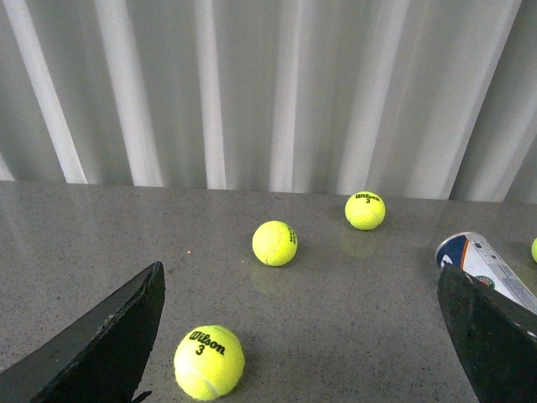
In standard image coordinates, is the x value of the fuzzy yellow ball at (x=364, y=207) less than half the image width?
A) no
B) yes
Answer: A)
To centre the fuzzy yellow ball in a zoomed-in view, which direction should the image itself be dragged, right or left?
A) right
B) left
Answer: B)
